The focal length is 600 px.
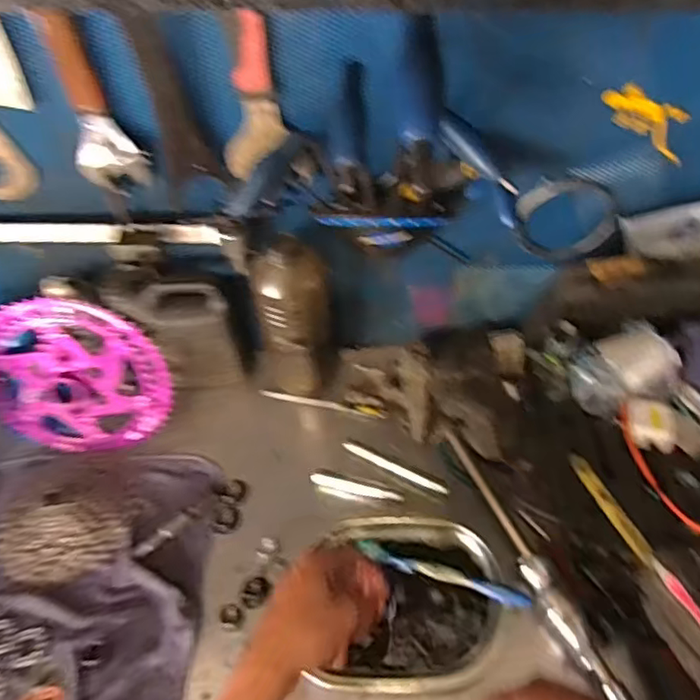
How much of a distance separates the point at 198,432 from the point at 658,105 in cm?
65.6

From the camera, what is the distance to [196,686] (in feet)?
2.143

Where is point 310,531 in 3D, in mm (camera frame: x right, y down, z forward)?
(-36, 199, 742)

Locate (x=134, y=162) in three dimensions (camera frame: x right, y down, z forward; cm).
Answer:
(-19.7, -18.0, 57.1)

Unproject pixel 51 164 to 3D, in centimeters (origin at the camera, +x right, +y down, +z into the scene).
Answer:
(-27.7, -18.0, 58.8)

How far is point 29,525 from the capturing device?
0.723 m

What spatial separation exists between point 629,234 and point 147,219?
51.4 cm

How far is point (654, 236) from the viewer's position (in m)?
0.602

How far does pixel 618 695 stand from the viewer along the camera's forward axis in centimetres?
57.1

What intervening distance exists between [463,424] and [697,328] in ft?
1.026

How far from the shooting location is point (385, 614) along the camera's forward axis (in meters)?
0.576

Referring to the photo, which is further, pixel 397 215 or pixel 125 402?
pixel 125 402

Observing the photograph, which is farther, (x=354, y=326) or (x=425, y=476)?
(x=354, y=326)

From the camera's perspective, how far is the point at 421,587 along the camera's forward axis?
667 mm

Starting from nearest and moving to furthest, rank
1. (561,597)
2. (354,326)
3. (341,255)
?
(561,597) < (341,255) < (354,326)

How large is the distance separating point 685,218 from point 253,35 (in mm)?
482

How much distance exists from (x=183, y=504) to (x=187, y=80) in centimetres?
45.8

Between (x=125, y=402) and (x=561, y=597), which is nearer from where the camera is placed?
(x=561, y=597)

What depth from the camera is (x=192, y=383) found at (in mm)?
804

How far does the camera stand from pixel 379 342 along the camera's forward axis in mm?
835

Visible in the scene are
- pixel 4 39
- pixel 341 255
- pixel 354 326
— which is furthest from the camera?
pixel 354 326

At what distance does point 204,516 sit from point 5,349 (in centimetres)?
28.6

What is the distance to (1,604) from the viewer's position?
0.692 metres
